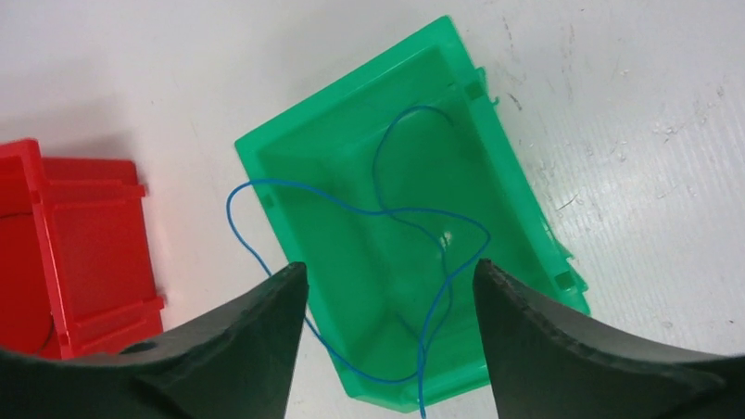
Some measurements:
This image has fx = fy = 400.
Is the red plastic two-compartment bin seen at x=80, y=299 on the left or right of the gripper as seen in the photo?
left

Which way is the green plastic bin seen at x=448, y=165 from the gripper, left or right?
right

How far does the arm still need to advance before the fingertips are even with the green plastic bin seen at x=448, y=165? Roughly is fine.
11 cm

